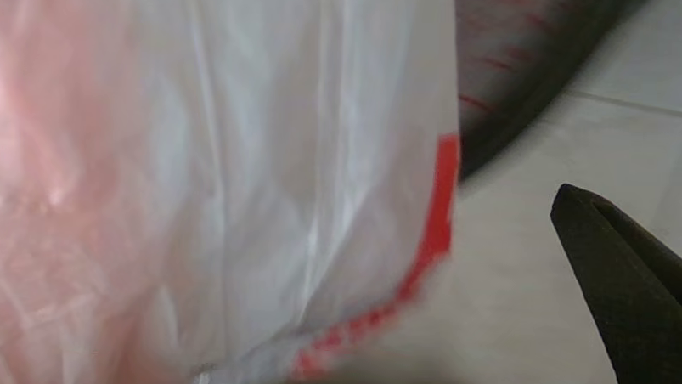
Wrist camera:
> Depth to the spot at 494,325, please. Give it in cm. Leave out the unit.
53.1
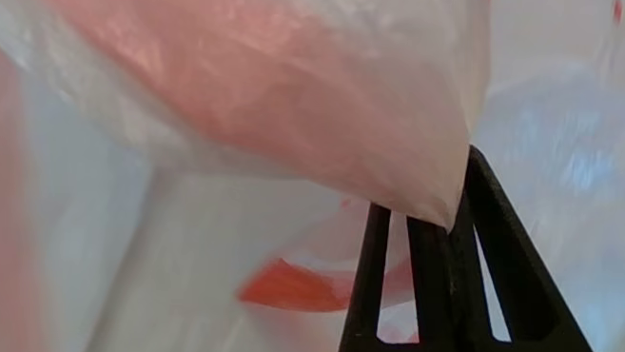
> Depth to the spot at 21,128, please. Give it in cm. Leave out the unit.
29.8
